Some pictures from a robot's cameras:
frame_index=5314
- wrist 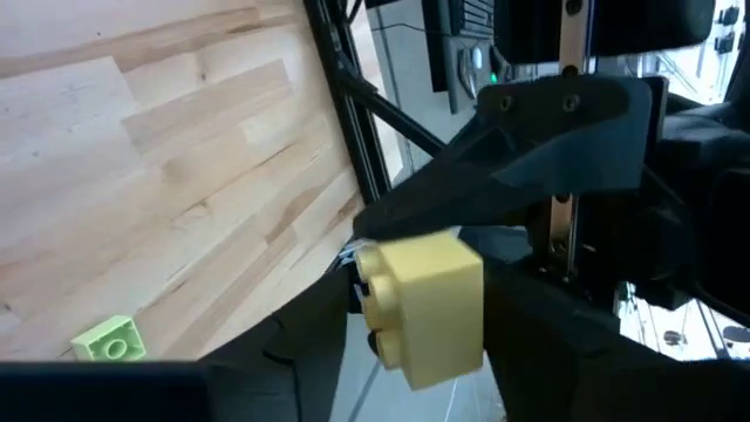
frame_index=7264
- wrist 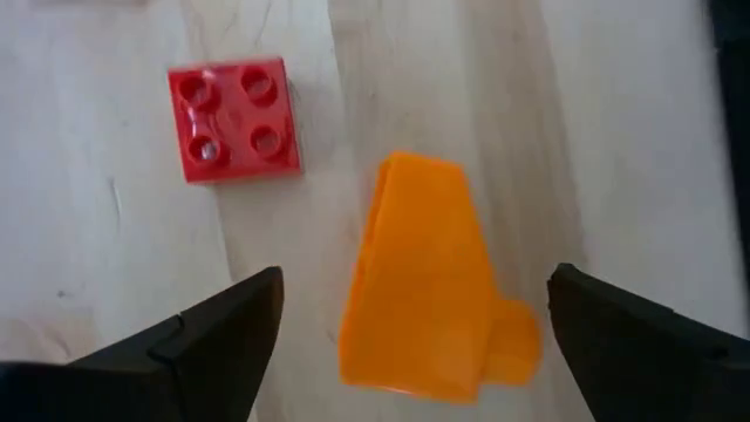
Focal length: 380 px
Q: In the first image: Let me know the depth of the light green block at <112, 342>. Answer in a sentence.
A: I'd estimate 261 mm.
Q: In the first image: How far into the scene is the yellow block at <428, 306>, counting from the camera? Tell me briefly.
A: Roughly 83 mm.
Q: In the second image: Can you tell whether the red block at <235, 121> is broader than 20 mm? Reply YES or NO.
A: YES
